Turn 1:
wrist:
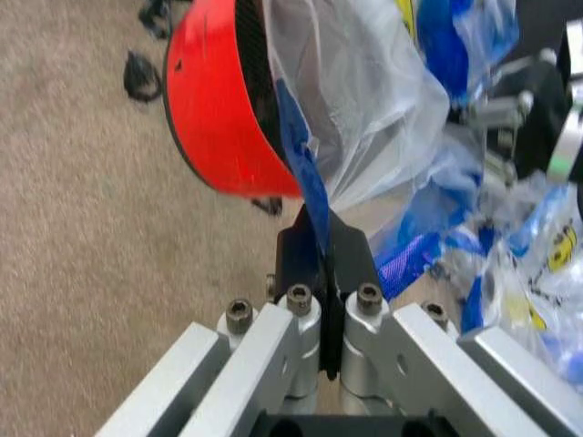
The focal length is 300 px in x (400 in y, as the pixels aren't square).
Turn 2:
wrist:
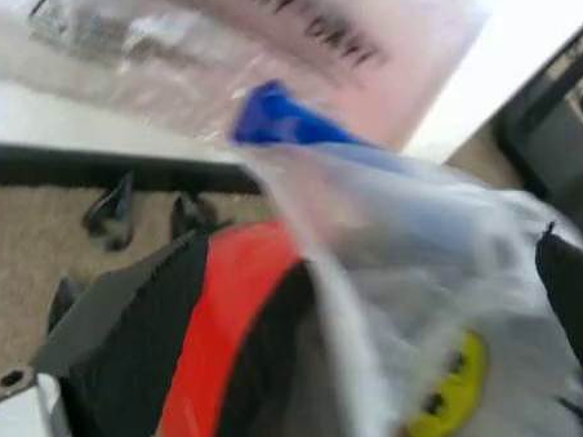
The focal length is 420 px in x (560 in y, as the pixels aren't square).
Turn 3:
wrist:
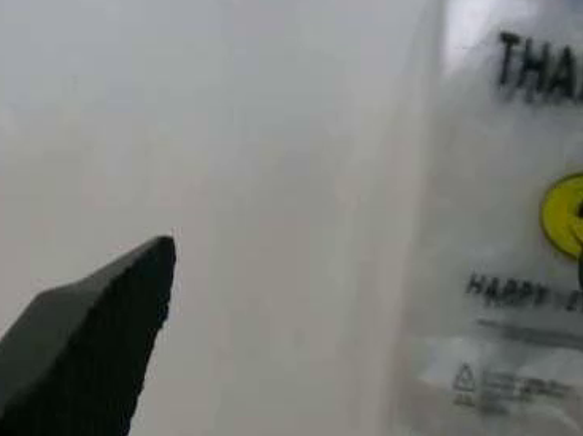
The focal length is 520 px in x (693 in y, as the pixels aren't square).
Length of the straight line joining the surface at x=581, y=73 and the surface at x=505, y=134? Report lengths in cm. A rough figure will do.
7 cm
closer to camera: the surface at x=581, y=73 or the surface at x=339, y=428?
the surface at x=581, y=73
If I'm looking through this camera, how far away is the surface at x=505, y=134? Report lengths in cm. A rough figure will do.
40 cm
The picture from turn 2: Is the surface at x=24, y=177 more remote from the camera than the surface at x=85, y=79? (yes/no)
yes
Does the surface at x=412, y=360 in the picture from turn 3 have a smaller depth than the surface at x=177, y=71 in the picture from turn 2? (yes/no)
no
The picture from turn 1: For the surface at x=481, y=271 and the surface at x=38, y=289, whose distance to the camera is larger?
the surface at x=481, y=271
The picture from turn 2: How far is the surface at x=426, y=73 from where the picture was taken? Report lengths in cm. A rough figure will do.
33 cm
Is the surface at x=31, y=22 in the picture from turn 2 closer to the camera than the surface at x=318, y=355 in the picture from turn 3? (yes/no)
yes
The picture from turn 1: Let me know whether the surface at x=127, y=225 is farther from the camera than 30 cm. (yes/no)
yes
